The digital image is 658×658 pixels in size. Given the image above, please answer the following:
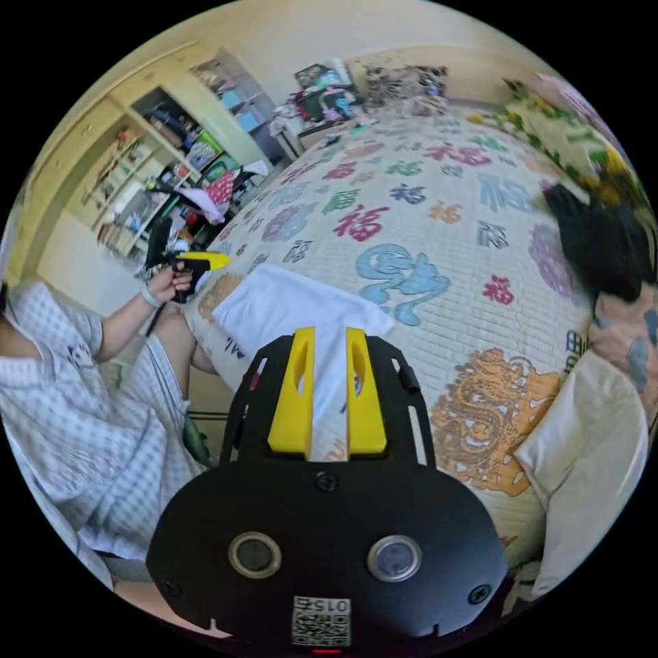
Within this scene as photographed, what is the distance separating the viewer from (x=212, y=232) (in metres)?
2.091

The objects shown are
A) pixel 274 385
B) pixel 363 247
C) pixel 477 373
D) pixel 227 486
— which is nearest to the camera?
pixel 227 486

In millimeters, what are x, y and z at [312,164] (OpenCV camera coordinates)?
(-76, -778, 680)

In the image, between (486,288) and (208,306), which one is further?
(208,306)

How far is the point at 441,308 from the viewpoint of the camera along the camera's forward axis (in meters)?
0.232

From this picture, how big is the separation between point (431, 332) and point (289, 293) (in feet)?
0.850

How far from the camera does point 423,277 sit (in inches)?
10.13

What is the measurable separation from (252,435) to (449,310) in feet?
0.850

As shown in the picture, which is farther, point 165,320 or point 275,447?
point 165,320

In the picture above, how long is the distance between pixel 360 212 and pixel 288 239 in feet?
0.621

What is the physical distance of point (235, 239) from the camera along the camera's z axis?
2.040 feet

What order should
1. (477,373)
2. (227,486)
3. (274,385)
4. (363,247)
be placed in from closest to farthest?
(227,486) < (274,385) < (477,373) < (363,247)

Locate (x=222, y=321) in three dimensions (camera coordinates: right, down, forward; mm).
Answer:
(-263, -34, 431)

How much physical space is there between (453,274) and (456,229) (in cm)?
10.2

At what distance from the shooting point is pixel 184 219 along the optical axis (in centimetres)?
174.0

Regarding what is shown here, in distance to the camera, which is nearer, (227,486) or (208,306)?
(227,486)

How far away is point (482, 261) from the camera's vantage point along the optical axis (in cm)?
22.3

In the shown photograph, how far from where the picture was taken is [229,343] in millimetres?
399

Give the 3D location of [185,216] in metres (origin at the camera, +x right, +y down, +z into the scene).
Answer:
(-1.804, -1.484, 1.740)

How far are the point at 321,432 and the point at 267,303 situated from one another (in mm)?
266

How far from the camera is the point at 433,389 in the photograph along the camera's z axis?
20.2 centimetres

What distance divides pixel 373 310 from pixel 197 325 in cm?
50.0

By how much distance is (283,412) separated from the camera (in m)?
0.069
